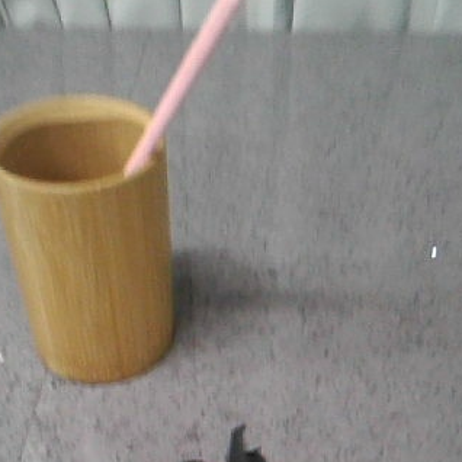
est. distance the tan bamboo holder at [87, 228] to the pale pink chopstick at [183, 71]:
7.8 centimeters
